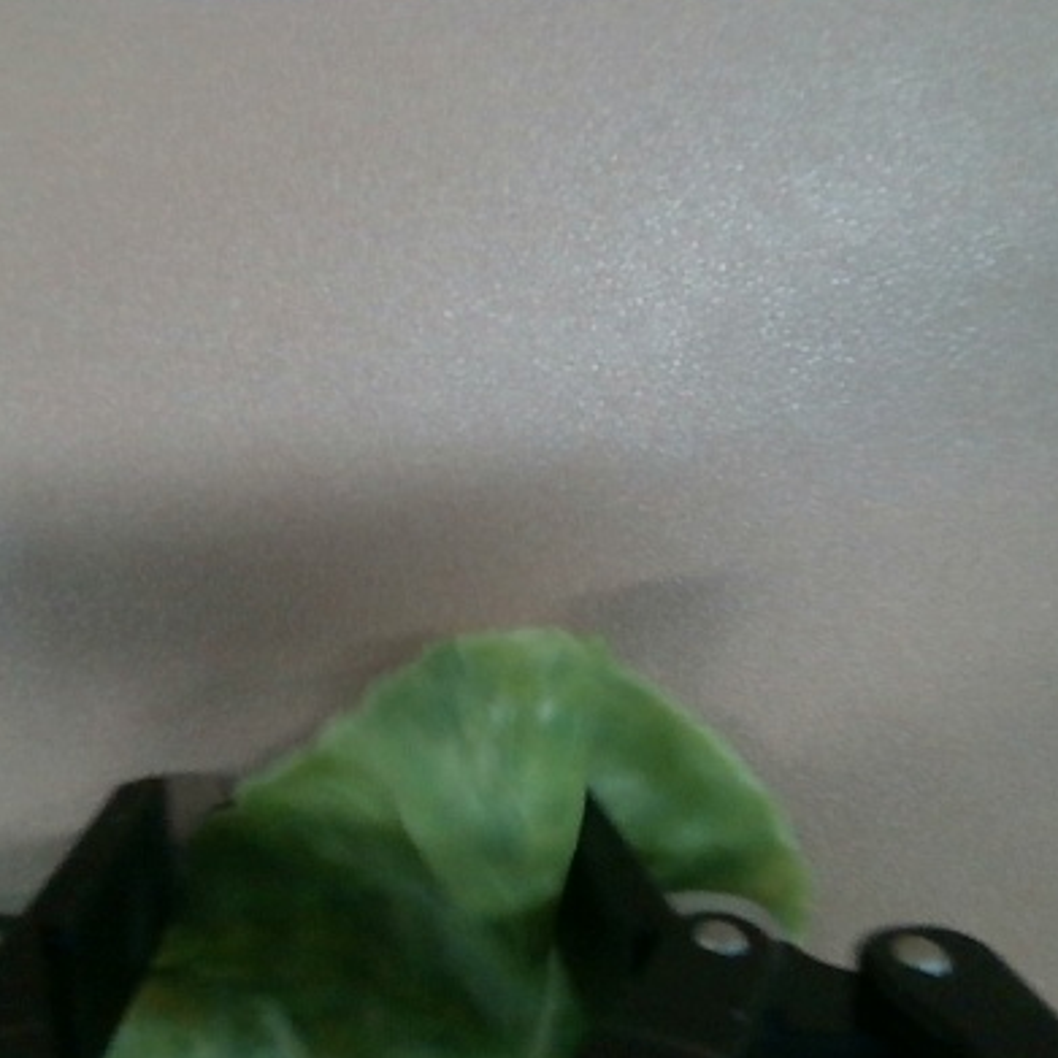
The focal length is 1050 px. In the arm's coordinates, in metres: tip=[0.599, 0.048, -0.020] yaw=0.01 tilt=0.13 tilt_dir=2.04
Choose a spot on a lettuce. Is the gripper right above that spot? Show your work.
Lettuce: at (477, 832)
Going straight down, the gripper lands at: (359, 821)
Gap right in the picture ≈ 0.018 m
Gap up in the picture ≈ 0.011 m
Picture right, in the arm's axes = (cos(yaw), sin(yaw)) = (cos(0.01), sin(0.01)) = (1.000, 0.010)
Picture up, in the arm's axes = (-sin(yaw), cos(yaw)) = (-0.010, 1.000)
Move = gap right × picture right + gap up × picture up = 0.018 × (1.000, 0.010) + 0.011 × (-0.010, 1.000) = (0.018, 0.011) m
Goal = tip + move = (0.599, 0.048) + (0.018, 0.011) = (0.617, 0.059) m
Distance to move = √(0.018² + 0.011²) = 0.021 m
Lined up (within 0.02 m)? 0.021 ≥ 0.02, so no
